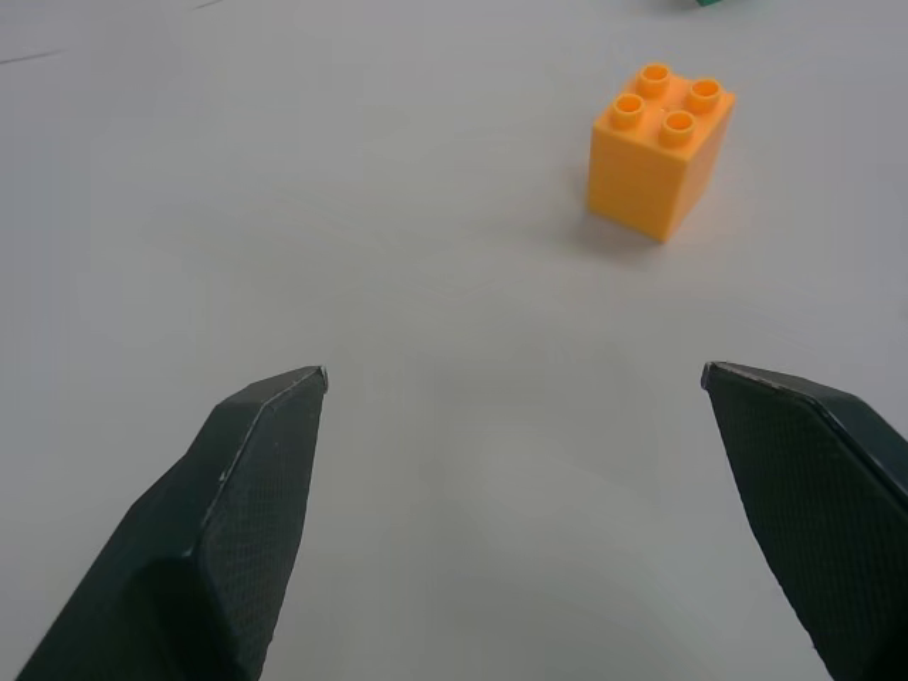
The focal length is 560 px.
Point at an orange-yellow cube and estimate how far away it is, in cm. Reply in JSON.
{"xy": [661, 151], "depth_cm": 16.2}
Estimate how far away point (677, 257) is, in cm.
17.7
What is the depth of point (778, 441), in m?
0.078
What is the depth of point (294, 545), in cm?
8.0
